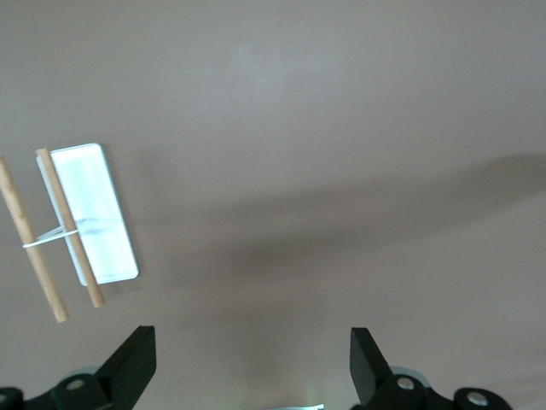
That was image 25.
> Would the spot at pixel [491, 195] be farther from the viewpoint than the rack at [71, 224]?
yes
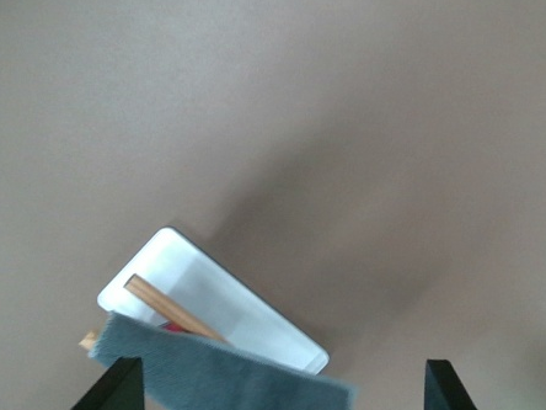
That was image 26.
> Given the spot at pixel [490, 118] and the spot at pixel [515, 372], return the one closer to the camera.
spot at pixel [490, 118]
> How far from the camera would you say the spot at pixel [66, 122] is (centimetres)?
45.8
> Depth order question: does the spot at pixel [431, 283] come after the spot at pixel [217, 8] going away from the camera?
yes
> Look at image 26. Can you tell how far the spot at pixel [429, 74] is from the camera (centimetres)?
48.2
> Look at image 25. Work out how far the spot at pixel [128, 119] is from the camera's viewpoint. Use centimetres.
52.8
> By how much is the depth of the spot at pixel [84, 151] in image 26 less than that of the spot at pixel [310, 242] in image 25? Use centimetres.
11.1
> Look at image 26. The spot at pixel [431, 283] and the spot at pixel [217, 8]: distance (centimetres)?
37.5
